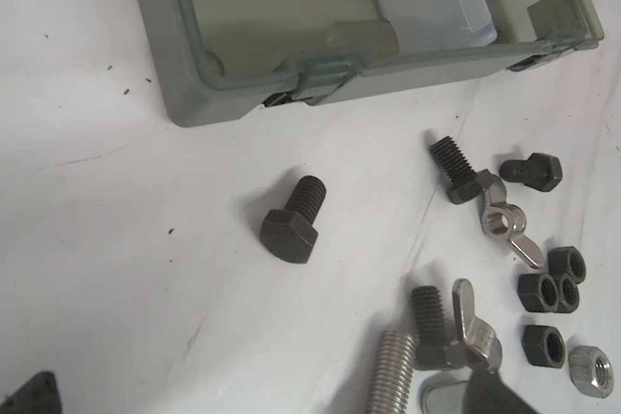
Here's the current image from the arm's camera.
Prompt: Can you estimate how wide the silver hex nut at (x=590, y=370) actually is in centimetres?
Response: 2.7 centimeters wide.

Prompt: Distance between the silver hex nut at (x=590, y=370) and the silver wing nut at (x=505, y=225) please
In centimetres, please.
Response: The distance is about 9.6 centimeters.

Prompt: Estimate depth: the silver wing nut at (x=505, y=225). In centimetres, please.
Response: Approximately 24.0 centimeters.

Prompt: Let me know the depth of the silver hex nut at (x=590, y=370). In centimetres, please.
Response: It's about 24.3 centimeters away.

